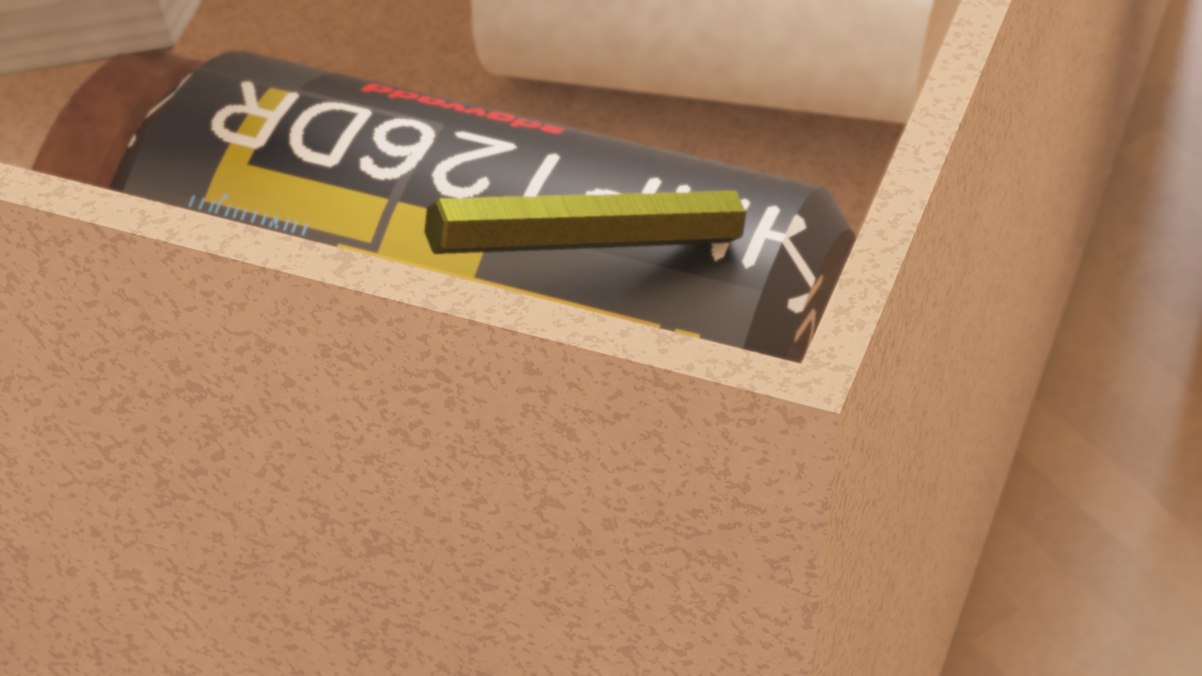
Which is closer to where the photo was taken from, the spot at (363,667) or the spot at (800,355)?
the spot at (363,667)
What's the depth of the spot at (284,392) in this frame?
roughly 12.0 in
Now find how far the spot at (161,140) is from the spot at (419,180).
roughly 1.8 in
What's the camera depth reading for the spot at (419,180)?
roughly 17.2 in
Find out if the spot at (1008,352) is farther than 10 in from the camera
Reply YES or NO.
YES
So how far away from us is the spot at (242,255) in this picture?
roughly 11.5 in
